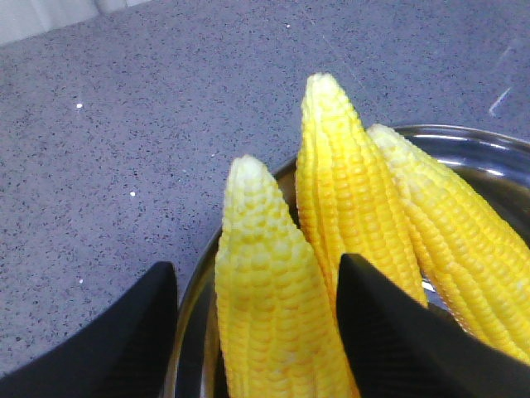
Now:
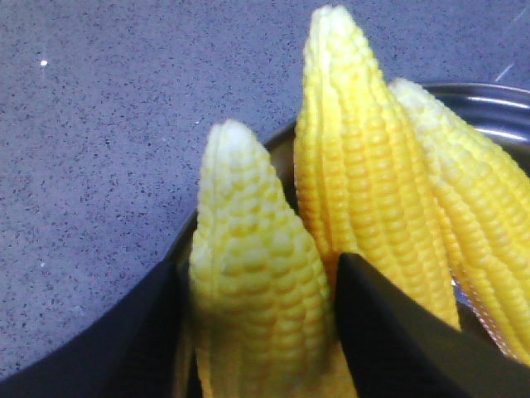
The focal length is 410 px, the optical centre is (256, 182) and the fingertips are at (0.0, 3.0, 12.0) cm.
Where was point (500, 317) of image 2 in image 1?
[467, 314]
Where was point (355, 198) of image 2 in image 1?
[343, 215]
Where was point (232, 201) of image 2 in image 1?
[244, 216]
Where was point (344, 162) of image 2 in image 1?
[334, 188]
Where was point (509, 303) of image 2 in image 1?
[473, 301]
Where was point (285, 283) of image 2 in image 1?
[283, 280]
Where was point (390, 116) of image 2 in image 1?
[367, 153]
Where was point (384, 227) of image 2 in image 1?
[366, 237]
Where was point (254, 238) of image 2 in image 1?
[260, 245]
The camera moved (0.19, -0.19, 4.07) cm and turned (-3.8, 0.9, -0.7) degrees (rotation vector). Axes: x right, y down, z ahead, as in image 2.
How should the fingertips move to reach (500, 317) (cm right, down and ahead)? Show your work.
Match in image 1: (467, 314)
Lens distortion: small
Corrected for the turn = (467, 314) rotated by (3.8, -0.9, 0.7) degrees = (454, 286)
Shift in x = 454 − 500 = -46 px
Pixels from centre = 454 − 256 = 198 px
Depth = (focal length × move right − pixels from centre × move ahead) ÷ shift = (410 × 0.19 − 198 × 4.07) ÷ (-46) = (77.9 − 805.86) ÷ (-46) = -727.96 ÷ (-46) = 15.8 cm
Right of the camera = (x − centre x) × depth ÷ focal length = (500 − 256) × 15.8 ÷ 410 = 9.4 cm
Down from the camera = (y − centre y) × depth ÷ focal length = (317 − 182) × 15.8 ÷ 410 = 5.2 cm
From the fingertips = (right, down, depth) − fingertips = (9.4, 5.2, 15.8) − (0.0, 3.0, 12.0) = (9.4, 2.2, 3.8) cm
Between the fingers? no
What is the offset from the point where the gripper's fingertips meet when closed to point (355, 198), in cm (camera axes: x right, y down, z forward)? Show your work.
Match in image 1: (343, 215)
Lens distortion: small
Corrected for the turn = (343, 215) rotated by (3.8, -0.9, 0.7) degrees = (336, 189)
Shift in x = 336 − 355 = -19 px
Pixels from centre = 336 − 256 = 80 px
Depth = (focal length × move right − pixels from centre × move ahead) ÷ shift = (410 × 0.19 − 80 × 4.07) ÷ (-19) = (77.9 − 325.6) ÷ (-19) = -247.7 ÷ (-19) = 13.0 cm
Right of the camera = (x − centre x) × depth ÷ focal length = (355 − 256) × 13.0 ÷ 410 = 3.1 cm
Down from the camera = (y − centre y) × depth ÷ focal length = (198 − 182) × 13.0 ÷ 410 = 0.5 cm
From the fingertips = (right, down, depth) − fingertips = (3.1, 0.5, 13.0) − (0.0, 3.0, 12.0) = (3.1, -2.5, 1.0) cm
Between the fingers? no
